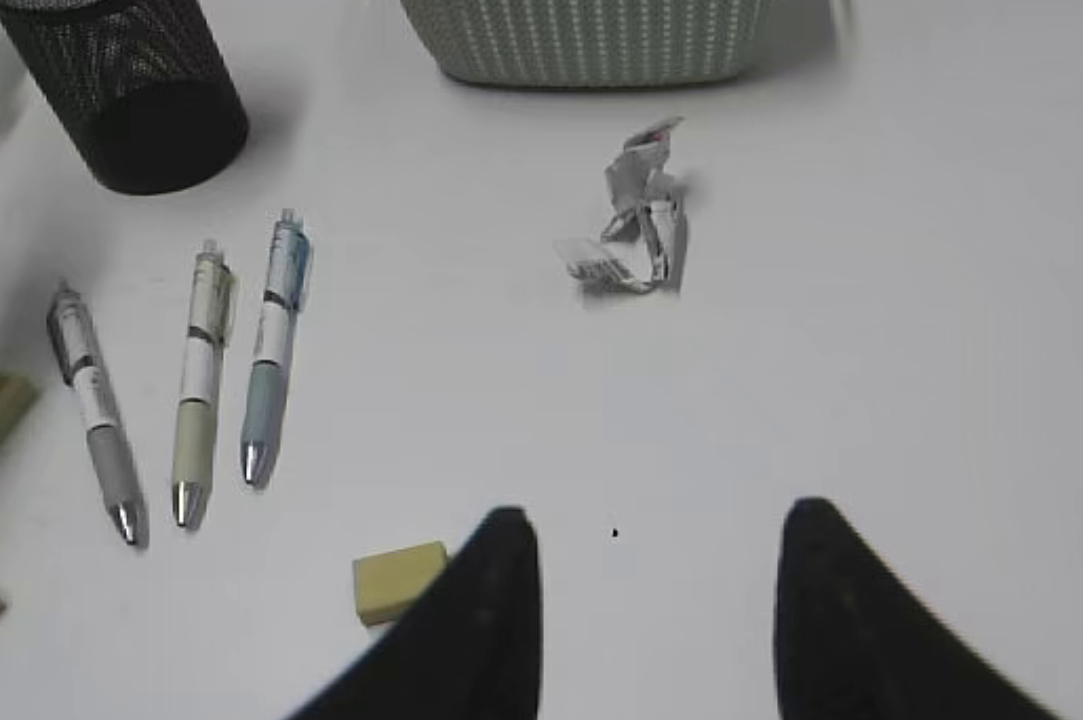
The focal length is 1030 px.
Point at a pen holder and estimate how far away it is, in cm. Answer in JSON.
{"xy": [95, 5], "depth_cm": 42.0}
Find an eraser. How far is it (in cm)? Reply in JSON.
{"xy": [390, 580], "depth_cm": 35.6}
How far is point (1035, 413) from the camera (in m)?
0.405
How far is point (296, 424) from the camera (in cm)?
41.0
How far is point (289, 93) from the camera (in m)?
0.535
